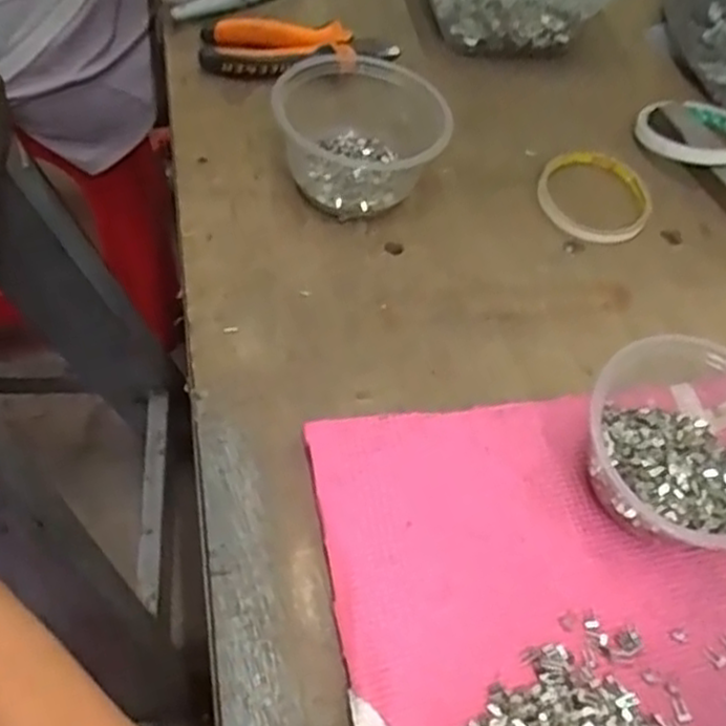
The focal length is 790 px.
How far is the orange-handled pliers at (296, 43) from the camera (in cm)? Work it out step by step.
Opposite edges: (200, 47), (400, 48)
Actual size across the view ≈ 15.5 cm
Size in pixels = √((400 - 200)² + (48 - 47)²) = 200 px
Depth = focal length · actual size / size in pixels = 790 · 15.5 / 200 = 61.2 cm
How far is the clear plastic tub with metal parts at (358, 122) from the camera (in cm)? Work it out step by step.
Opposite edges: (275, 120), (453, 120)
Actual size across the view ≈ 12.2 cm
Size in pixels = 453 - 275 = 178 px
Depth = focal length · actual size / size in pixels = 790 · 12.2 / 178 = 54.1 cm
